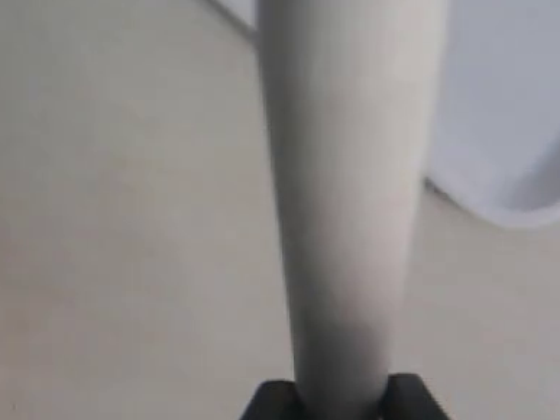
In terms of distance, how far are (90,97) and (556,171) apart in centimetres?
18.1

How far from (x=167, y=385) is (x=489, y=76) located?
17.6 centimetres

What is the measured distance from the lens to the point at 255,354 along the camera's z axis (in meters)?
0.286

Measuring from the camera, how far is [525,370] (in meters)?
0.272

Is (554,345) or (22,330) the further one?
(22,330)

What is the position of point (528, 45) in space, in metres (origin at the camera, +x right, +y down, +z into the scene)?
(0.092, -0.061, 0.261)

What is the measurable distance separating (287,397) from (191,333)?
186 millimetres

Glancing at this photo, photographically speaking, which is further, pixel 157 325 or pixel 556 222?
pixel 157 325

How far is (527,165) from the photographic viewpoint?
26.5cm

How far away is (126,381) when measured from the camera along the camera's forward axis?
0.295 m

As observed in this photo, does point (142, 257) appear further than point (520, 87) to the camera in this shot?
Yes

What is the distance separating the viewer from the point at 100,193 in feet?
0.945

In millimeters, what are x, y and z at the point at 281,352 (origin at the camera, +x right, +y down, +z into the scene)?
(1, 57, 284)

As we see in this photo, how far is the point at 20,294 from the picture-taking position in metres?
0.297

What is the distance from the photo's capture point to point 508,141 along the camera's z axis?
0.870 feet

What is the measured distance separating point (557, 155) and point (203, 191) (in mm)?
136

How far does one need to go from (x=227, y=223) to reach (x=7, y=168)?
8.9 centimetres

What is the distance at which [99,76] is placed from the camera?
0.930 feet

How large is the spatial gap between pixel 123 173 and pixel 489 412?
0.172 metres

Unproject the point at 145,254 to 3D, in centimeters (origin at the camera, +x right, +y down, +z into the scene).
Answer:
(-5.3, 1.8, 28.8)

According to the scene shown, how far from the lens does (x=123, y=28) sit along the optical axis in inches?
11.04
